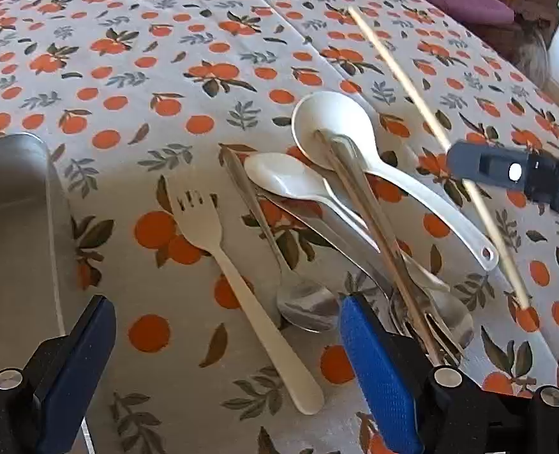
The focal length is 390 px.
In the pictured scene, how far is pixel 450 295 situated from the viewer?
20.9cm

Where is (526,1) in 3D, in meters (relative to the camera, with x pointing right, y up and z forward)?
(1.001, 0.834, 1.120)

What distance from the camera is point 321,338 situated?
197 mm

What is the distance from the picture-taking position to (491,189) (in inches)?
11.13

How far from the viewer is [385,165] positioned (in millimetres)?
255

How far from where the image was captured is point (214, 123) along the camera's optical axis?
0.283 meters

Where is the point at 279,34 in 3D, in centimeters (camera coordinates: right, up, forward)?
(0.4, 20.5, 38.6)

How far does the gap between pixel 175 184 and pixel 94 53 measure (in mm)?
206

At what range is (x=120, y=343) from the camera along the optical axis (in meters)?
0.180

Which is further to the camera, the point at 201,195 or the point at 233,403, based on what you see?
the point at 201,195

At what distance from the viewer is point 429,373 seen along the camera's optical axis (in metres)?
0.082

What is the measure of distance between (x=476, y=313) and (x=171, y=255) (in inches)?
7.29

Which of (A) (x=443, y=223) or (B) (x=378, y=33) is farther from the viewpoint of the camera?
(B) (x=378, y=33)

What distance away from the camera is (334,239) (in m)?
0.233

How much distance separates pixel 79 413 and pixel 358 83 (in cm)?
34.5

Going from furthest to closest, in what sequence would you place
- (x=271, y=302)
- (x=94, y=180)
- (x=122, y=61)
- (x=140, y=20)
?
(x=140, y=20)
(x=122, y=61)
(x=94, y=180)
(x=271, y=302)

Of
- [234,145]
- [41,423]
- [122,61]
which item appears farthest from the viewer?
[122,61]

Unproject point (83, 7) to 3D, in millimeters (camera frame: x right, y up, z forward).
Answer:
(-247, 283, 403)

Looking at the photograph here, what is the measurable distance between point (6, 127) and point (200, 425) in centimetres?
27.3

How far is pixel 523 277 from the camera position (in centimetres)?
23.6

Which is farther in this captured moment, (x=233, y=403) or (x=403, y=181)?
(x=403, y=181)

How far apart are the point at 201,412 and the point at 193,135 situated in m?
0.189

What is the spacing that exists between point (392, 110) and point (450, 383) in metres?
0.289
